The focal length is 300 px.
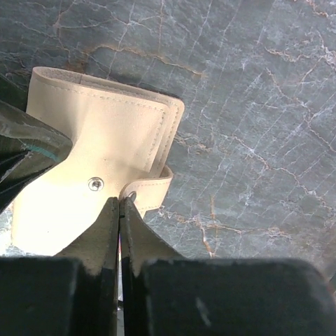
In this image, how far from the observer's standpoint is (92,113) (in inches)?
5.42

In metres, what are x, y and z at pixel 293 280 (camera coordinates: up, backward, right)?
(-0.012, -0.035, 0.013)

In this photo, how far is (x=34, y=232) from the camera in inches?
6.67

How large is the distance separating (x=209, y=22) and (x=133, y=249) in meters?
0.12

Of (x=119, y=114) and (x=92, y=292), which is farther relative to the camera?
(x=119, y=114)

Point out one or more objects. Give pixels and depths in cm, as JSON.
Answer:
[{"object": "little silver snap", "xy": [94, 184], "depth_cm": 16.0}]

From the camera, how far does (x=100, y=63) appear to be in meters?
0.15

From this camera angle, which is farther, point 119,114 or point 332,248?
point 332,248

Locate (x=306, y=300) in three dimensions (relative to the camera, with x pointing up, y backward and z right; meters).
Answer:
(-0.014, -0.034, 0.014)

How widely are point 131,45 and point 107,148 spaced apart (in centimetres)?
5.3

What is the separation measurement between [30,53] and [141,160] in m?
0.08

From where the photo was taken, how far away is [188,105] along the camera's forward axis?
0.578 ft

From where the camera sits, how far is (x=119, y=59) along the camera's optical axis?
6.00 inches

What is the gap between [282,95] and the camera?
7.51 inches

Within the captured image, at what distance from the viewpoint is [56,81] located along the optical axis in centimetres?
12.6

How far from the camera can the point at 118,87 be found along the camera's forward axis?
15.7 centimetres

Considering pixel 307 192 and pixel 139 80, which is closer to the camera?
pixel 139 80

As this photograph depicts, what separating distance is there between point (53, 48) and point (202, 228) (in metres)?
0.16
